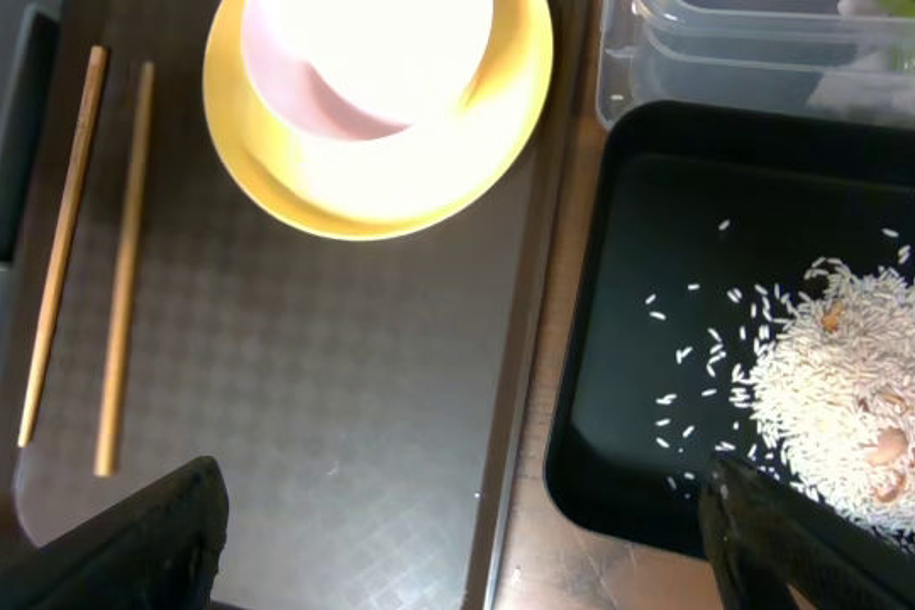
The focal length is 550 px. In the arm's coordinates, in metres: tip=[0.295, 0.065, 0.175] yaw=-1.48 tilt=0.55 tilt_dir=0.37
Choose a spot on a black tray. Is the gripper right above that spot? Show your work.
Black tray: pixel (680, 255)
Spot straight below the gripper: (515, 408)
Gap right in the image ≈ 0.081 m
Gap up in the image ≈ 0.076 m
Image right, in the arm's axes = (cos(yaw), sin(yaw)) = (cos(-1.48), sin(-1.48)) = (0.091, -0.996)
Image up, in the arm's axes = (-sin(yaw), cos(yaw)) = (0.996, 0.091)
Move = gap right · image right + gap up · image up = 0.081 · (0.091, -0.996) + 0.076 · (0.996, 0.091) = (0.083, -0.074) m
New position = tip + move = (0.295, 0.065) + (0.083, -0.074) = (0.378, -0.009) m
Length of the move = √(0.083² + (-0.074)²) = 0.111 m
Lined up (within 0.02 m)? 0.111 ≥ 0.02, so no
